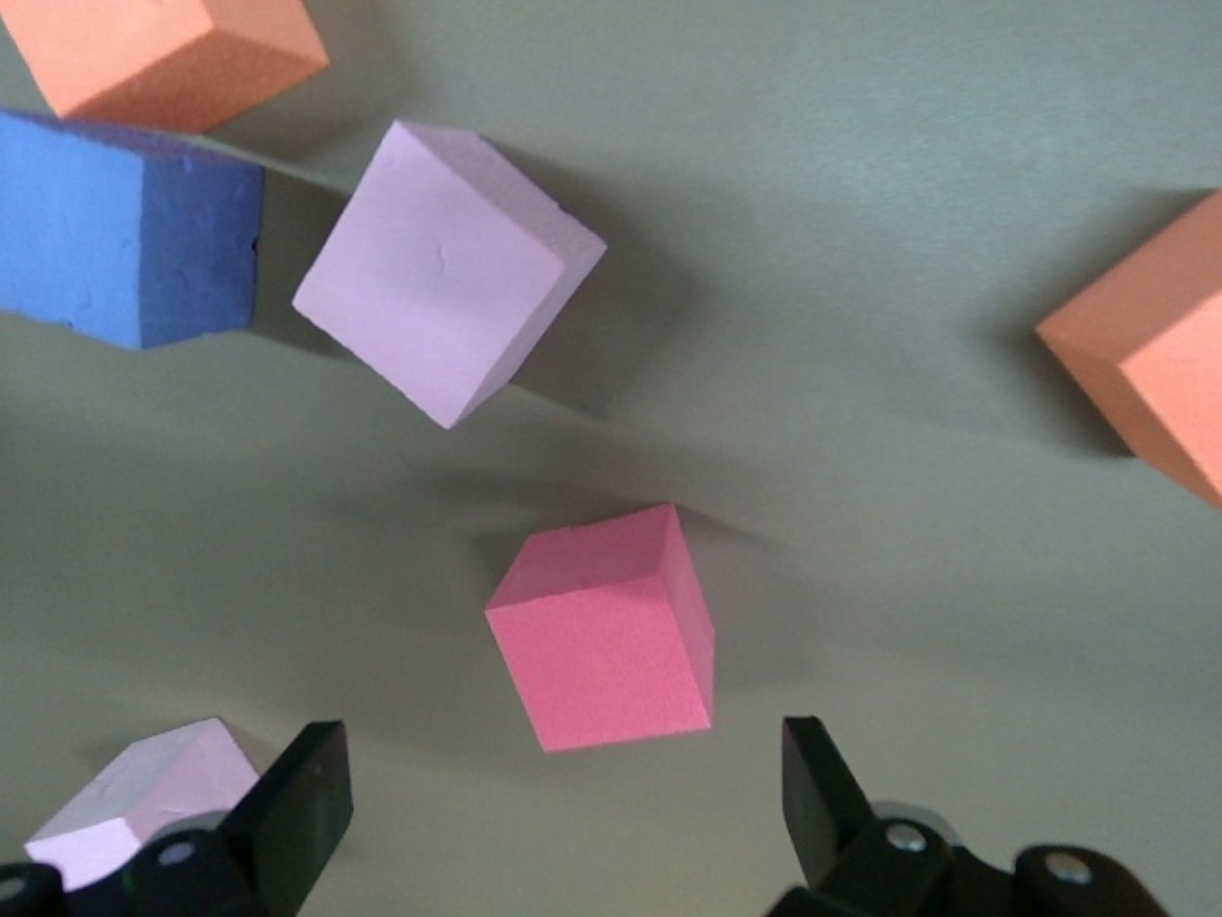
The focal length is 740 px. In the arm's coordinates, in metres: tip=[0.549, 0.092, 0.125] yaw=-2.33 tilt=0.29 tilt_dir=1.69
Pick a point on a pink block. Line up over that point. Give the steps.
Pink block: pixel (600, 621)
Spot straight below the gripper: (623, 571)
Error right in the picture ≈ -0.007 m
Error up in the picture ≈ -0.015 m
Picture right, in the arm's axes = (cos(yaw), sin(yaw)) = (cos(-2.33), sin(-2.33)) = (-0.688, -0.725)
Picture up, in the arm's axes = (-sin(yaw), cos(yaw)) = (0.725, -0.688)
Move = error right × picture right + error up × picture up = -0.007 × (-0.688, -0.725) + (-0.015) × (0.725, -0.688) = (-0.006, 0.015) m
Target = tip + move = (0.549, 0.092) + (-0.006, 0.015) = (0.543, 0.107) m
Length of the move = √((-0.006)² + 0.015²) = 0.016 m
Lined up to begin with (within 0.02 m)? 0.016 < 0.02, so yes
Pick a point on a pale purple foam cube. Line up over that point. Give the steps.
Pale purple foam cube: pixel (184, 774)
Spot straight below the gripper: (623, 571)
Error right in the picture ≈ -0.211 m
Error up in the picture ≈ -0.137 m
Picture right, in the arm's axes = (cos(yaw), sin(yaw)) = (cos(-2.33), sin(-2.33)) = (-0.688, -0.725)
Picture up, in the arm's axes = (-sin(yaw), cos(yaw)) = (0.725, -0.688)
Move = error right × picture right + error up × picture up = -0.211 × (-0.688, -0.725) + (-0.137) × (0.725, -0.688) = (0.046, 0.247) m
Target = tip + move = (0.549, 0.092) + (0.046, 0.247) = (0.595, 0.339) m
Length of the move = √(0.046² + 0.247²) = 0.251 m
Lined up to begin with (within 0.02 m)? 0.251 ≥ 0.02, so no
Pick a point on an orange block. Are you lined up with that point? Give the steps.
Orange block: pixel (167, 65)
Spot straight below the gripper: (623, 571)
Error right in the picture ≈ -0.129 m
Error up in the picture ≈ 0.148 m
Picture right, in the arm's axes = (cos(yaw), sin(yaw)) = (cos(-2.33), sin(-2.33)) = (-0.688, -0.725)
Picture up, in the arm's axes = (-sin(yaw), cos(yaw)) = (0.725, -0.688)
Move = error right × picture right + error up × picture up = -0.129 × (-0.688, -0.725) + 0.148 × (0.725, -0.688) = (0.196, -0.008) m
Target = tip + move = (0.549, 0.092) + (0.196, -0.008) = (0.745, 0.084) m
Length of the move = √(0.196² + (-0.008)²) = 0.196 m
Lined up (within 0.02 m)? 0.196 ≥ 0.02, so no
